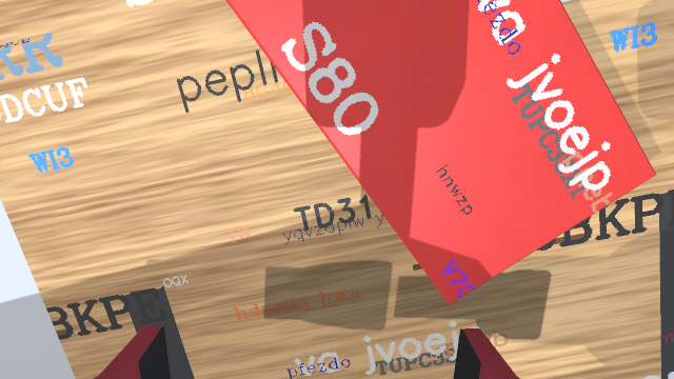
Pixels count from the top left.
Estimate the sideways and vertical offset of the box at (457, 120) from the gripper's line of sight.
4.1cm right; 7.4cm up.

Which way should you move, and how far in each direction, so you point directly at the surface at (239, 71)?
2.7cm left; 8.8cm up.

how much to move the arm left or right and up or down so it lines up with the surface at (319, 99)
0.3cm right; 8.0cm up.

